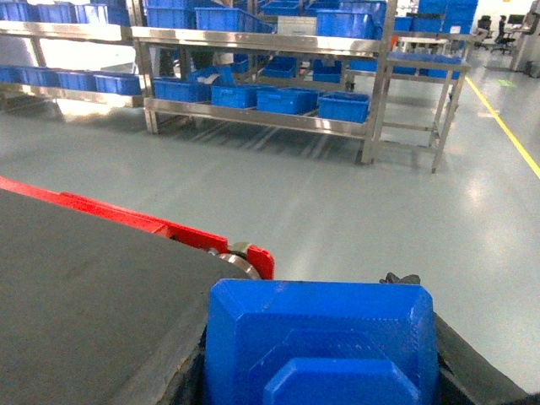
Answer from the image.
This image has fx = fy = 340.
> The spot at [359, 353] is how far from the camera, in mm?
Roughly 63 mm from the viewpoint.
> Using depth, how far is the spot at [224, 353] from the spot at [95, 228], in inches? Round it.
Roughly 20 in in a straight line.
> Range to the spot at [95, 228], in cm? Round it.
About 49 cm from the camera.
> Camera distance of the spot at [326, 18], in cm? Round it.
Depth: 226 cm.
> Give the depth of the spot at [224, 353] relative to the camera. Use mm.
Its depth is about 63 mm.
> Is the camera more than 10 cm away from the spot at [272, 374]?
No
